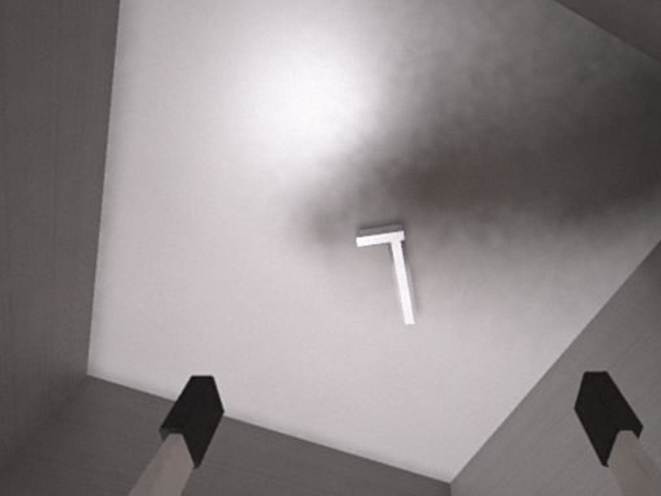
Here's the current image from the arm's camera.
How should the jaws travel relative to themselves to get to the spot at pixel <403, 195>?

Roughly 0.3 cm right, 2.4 cm up and 8.2 cm forward.

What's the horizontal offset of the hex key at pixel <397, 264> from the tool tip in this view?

Looks like 0.1 cm right.

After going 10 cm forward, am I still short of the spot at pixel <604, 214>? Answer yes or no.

no

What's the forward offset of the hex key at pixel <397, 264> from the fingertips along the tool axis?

I'd say 7.6 cm.

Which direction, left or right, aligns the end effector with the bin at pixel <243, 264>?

I'm going with left.

